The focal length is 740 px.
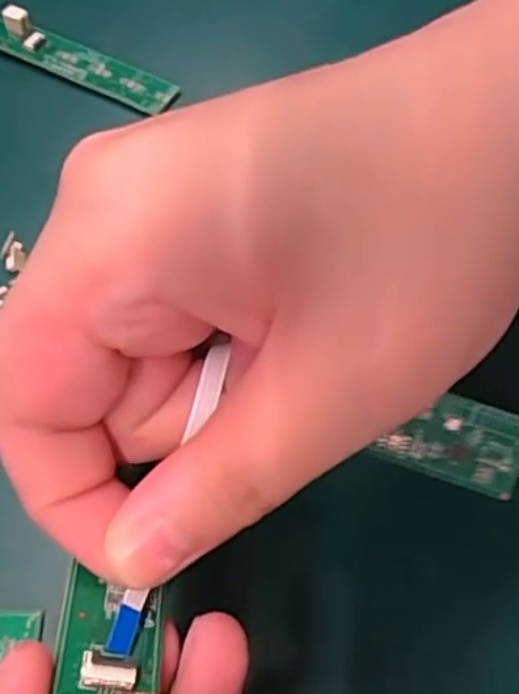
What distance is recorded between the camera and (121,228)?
10.4 cm

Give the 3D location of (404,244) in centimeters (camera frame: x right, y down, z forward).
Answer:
(2.2, -1.5, 10.9)

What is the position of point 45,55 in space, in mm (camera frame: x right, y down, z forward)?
(-81, -111, 283)

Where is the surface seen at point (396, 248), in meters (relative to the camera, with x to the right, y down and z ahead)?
(0.020, -0.015, 0.108)

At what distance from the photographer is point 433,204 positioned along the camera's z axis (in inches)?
4.32

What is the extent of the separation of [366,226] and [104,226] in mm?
37

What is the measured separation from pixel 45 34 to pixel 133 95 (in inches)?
1.90

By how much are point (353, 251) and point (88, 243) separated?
0.038 metres

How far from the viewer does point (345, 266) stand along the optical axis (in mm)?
106

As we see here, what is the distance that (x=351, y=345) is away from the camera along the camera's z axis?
10.6 cm

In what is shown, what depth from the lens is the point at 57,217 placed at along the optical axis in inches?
4.28

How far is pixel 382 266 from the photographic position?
107 mm

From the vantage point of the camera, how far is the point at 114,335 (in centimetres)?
11.1

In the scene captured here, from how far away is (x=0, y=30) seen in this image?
0.288m

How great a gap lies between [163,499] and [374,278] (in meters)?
0.050

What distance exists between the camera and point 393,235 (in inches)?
4.25
